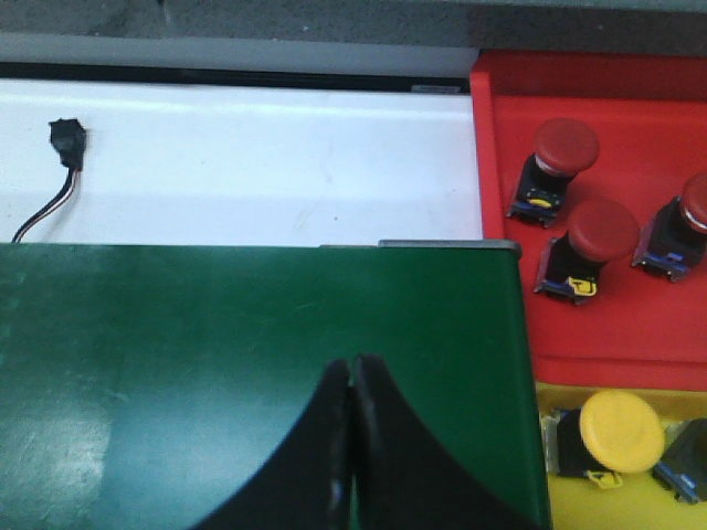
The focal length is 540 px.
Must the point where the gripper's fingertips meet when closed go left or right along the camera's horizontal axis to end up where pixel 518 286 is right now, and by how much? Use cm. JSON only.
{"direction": "right", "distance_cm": 8.7}

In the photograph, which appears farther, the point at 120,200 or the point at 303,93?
the point at 303,93

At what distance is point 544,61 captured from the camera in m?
0.394

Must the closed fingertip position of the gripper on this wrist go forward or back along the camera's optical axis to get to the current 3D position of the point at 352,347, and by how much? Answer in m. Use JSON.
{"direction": "forward", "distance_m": 0.160}

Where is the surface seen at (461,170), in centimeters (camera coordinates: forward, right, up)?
(40.2, 8.2, 6.0)

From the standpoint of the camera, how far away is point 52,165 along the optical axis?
39.9 centimetres

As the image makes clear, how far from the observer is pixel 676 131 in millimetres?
413

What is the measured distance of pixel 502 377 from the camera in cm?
27.0

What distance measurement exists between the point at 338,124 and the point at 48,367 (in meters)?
0.257

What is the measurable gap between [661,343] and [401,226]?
7.05 inches

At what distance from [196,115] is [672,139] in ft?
1.182

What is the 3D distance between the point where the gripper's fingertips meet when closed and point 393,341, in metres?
0.163

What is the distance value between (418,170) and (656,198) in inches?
6.63

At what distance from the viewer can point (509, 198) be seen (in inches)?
15.21

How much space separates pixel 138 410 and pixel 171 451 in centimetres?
2.6

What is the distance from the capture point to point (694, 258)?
33.2 centimetres

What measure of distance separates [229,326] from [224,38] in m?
0.221

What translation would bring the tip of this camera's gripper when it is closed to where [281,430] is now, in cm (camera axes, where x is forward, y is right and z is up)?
(14.3, -3.6, -5.3)

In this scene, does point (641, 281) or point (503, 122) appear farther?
point (503, 122)

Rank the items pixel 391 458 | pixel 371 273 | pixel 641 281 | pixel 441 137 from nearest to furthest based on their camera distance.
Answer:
pixel 391 458, pixel 371 273, pixel 641 281, pixel 441 137

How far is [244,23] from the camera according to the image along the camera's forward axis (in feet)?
1.209

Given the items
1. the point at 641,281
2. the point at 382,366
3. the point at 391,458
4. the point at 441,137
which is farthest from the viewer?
the point at 441,137

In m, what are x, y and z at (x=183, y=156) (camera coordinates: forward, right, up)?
(0.404, -0.123, 0.071)

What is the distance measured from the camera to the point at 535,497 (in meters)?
0.247

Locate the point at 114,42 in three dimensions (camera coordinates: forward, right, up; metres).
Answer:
(0.406, -0.175, 0.155)

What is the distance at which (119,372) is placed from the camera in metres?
0.270

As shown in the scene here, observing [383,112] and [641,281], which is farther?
[383,112]
